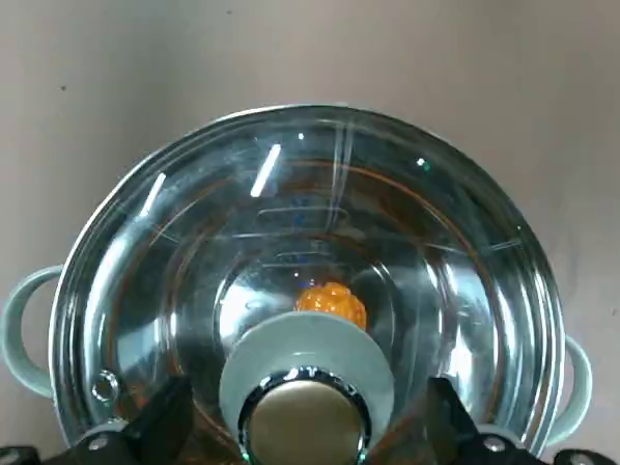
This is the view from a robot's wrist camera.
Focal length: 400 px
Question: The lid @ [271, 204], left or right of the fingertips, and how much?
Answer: 2.7cm to the left

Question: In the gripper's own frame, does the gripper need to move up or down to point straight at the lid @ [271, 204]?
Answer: Up

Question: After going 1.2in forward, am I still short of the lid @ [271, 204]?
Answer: Yes

